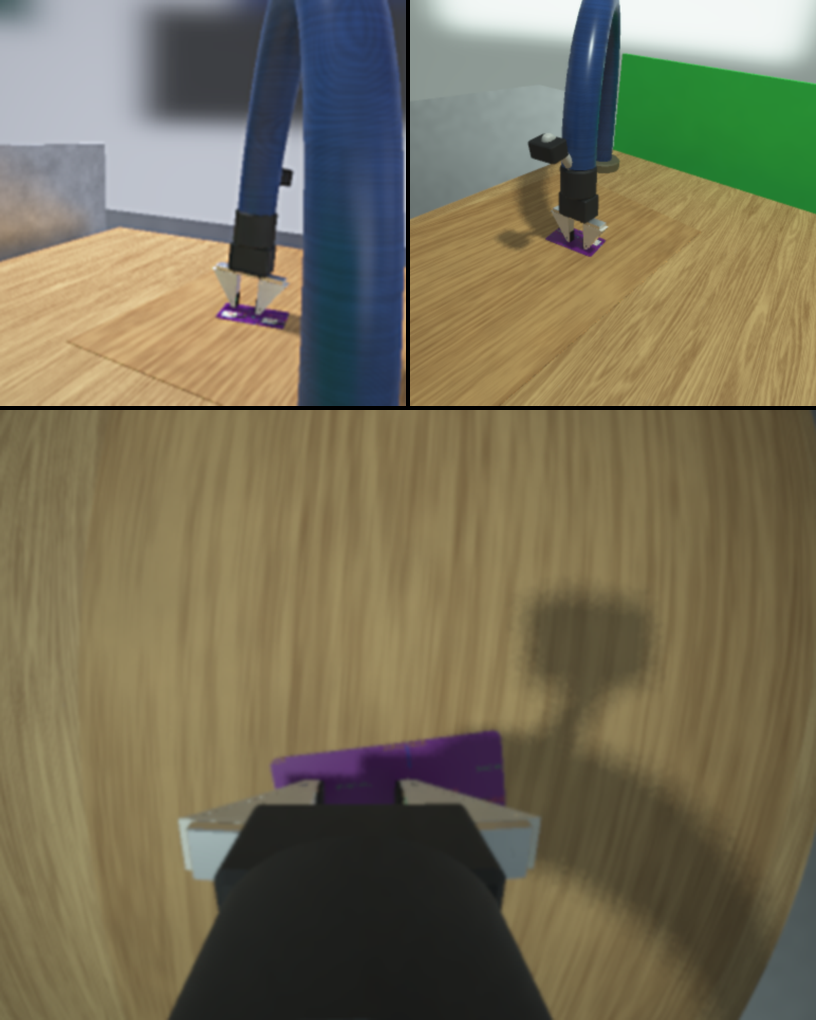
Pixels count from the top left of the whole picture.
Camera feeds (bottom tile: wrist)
The photo places the point at column 163, row 921 at a depth of 0.173 m.
The point at column 181, row 668 has a depth from the camera of 0.155 m.
Measured from the camera, the point at column 533, row 687 is 0.163 m away.
Of the point at column 193, row 461 and the point at column 22, row 843, the one sitting further away is the point at column 22, row 843.
In camera coordinates, the point at column 63, row 699 has a depth of 0.156 m.
